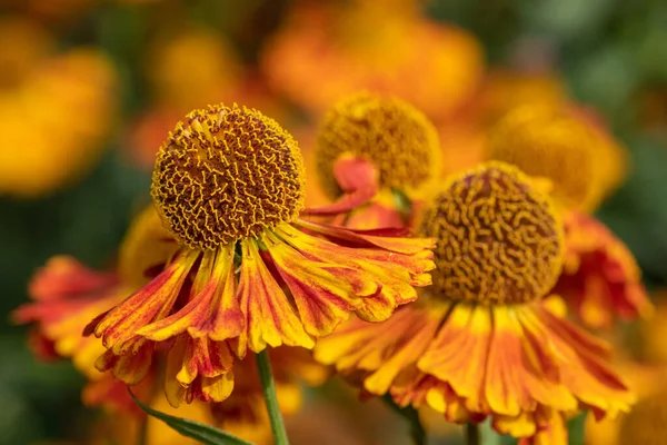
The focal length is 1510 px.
- quick check: the drooping petal seen at (600,275) or the flower head seen at (247,259) closer to cam?
- The flower head.
- The textured flower disc seen at (227,177) — depth (inches)? A rough figure will do.
- 7 inches.
- At what distance from the camera does the red-tinged petal seen at (369,238) appear (inches)? A rough figure will do.
- 8 inches.
- Determine whether the textured flower disc seen at (227,177) is wider than 2 inches.
- No.
